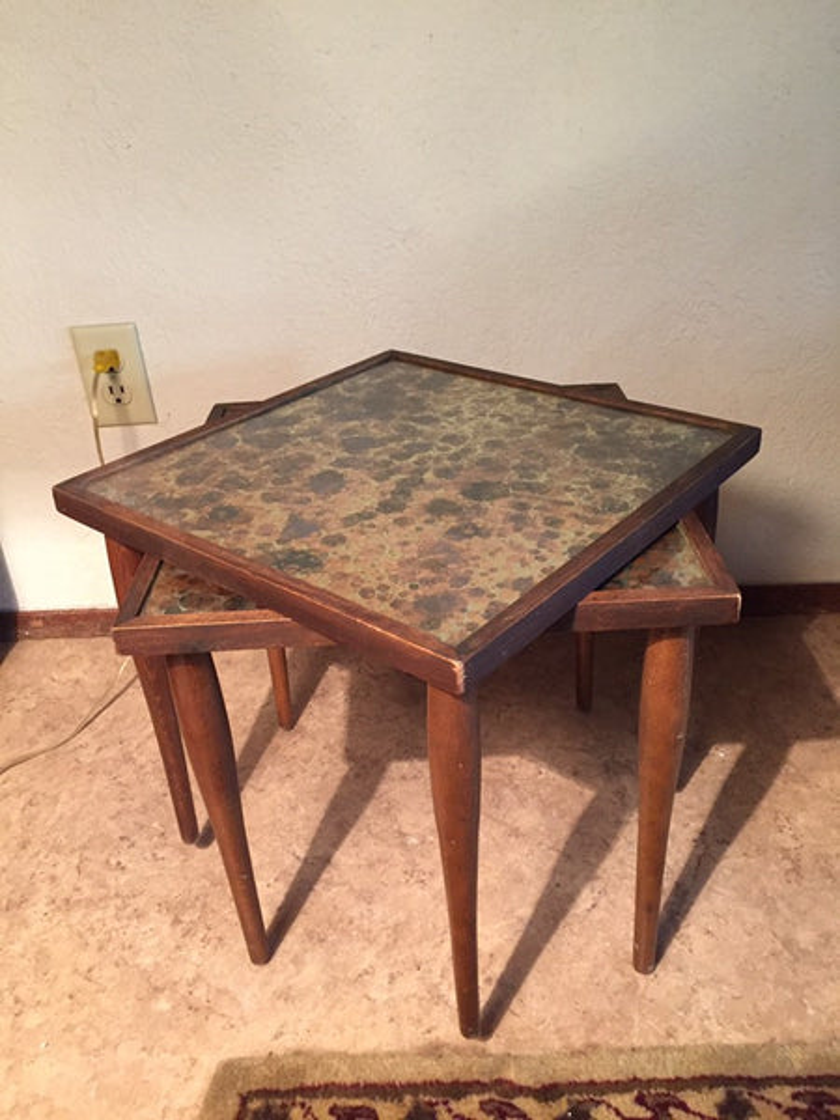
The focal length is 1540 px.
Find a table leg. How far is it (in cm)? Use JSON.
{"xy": [659, 773], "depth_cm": 130.3}
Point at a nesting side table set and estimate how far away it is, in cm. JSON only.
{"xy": [424, 564], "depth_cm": 119.5}
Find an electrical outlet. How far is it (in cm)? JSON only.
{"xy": [114, 374], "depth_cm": 175.6}
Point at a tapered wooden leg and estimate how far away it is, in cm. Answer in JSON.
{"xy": [458, 831], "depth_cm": 122.4}
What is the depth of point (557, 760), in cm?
167.1
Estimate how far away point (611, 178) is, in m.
1.629
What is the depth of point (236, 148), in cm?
161.4
